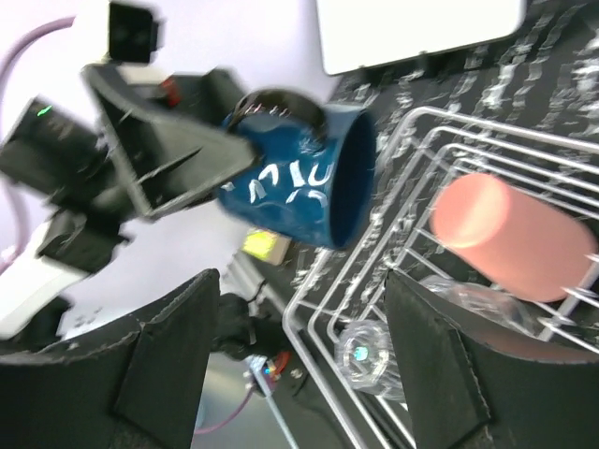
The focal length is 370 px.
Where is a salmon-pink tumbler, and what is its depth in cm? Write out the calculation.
Pixel: (529, 247)
Edges: (488, 277), (534, 198)
Size in pixels = sqrt((534 - 488)^2 + (277 - 198)^2) = 91 px
Physical size: about 7.1 cm
Depth = focal length * physical size / size in pixels = 370 * 7.1 / 91 = 28.9 cm
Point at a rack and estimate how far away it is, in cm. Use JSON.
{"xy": [437, 144], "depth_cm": 52.1}
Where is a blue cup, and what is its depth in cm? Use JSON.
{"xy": [306, 192], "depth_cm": 19.3}
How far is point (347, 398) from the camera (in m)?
0.482
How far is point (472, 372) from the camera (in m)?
0.070
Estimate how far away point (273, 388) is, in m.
0.602
